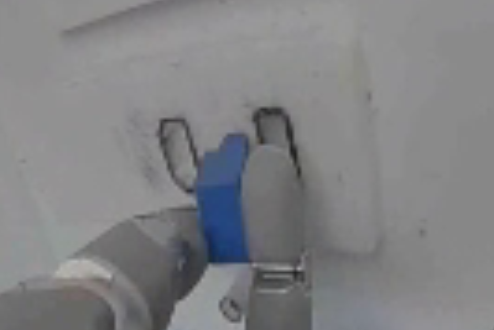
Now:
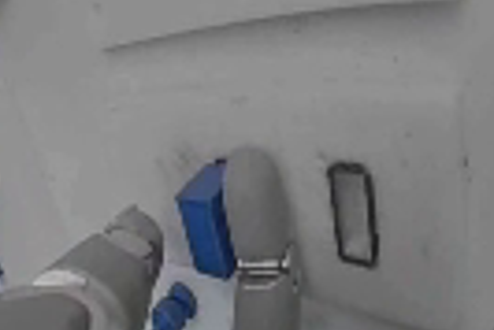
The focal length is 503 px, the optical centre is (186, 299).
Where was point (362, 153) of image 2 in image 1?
[281, 98]
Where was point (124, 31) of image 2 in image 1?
[77, 14]
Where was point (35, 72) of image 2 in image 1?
[2, 61]
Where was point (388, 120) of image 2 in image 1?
[297, 65]
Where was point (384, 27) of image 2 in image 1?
out of view
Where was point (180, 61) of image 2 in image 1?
[127, 37]
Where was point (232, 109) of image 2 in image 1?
[170, 72]
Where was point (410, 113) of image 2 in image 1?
[315, 56]
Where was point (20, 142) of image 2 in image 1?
out of view
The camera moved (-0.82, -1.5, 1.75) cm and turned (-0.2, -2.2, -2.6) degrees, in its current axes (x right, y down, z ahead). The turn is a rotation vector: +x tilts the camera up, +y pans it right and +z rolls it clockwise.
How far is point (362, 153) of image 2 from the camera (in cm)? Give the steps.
Same point in image 1: (281, 98)
Lens distortion: too large to triangulate
Depth: about 10.6 cm
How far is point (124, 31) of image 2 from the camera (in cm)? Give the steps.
Same point in image 1: (77, 14)
Lens distortion: too large to triangulate
Depth: about 13.3 cm
